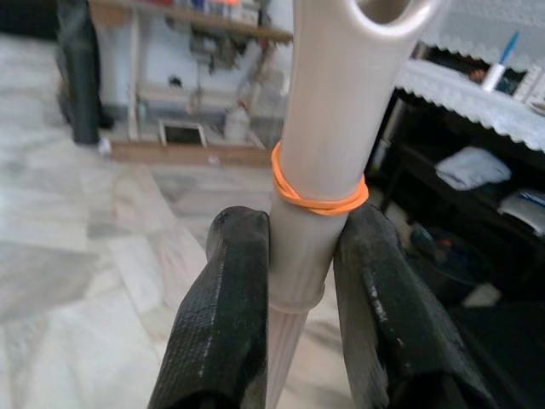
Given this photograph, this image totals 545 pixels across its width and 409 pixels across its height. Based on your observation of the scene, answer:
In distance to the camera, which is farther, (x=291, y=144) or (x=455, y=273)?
(x=455, y=273)

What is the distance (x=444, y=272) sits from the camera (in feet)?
3.474

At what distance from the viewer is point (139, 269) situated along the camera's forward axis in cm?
111.3

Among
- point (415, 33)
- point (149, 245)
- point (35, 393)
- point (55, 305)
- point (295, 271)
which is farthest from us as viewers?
point (149, 245)

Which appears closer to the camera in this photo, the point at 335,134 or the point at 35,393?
the point at 335,134

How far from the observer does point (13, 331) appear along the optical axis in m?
0.871

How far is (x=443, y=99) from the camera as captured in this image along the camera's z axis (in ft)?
4.581

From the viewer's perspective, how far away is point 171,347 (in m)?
0.061

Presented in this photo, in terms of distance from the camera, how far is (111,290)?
1.027 metres

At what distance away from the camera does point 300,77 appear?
0.219ft

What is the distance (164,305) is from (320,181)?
1.058 m

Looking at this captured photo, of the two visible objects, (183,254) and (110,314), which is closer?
(110,314)

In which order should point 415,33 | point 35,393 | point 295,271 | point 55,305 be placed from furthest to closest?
point 55,305, point 35,393, point 295,271, point 415,33

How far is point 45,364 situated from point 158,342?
10.23 inches

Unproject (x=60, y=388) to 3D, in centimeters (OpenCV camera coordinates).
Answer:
(-50.5, 43.1, 80.3)

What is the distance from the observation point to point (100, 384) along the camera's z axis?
0.825 metres

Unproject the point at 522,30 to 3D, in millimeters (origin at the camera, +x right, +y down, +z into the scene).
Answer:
(909, -639, 1283)

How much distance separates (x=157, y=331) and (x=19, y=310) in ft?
1.186

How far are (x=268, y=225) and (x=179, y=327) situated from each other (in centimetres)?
3.6

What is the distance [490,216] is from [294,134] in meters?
1.302

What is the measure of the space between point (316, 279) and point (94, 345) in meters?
0.988

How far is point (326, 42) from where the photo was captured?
0.200 feet

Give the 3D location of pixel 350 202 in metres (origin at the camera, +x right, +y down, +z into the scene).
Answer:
(0.017, 0.000, 0.080)
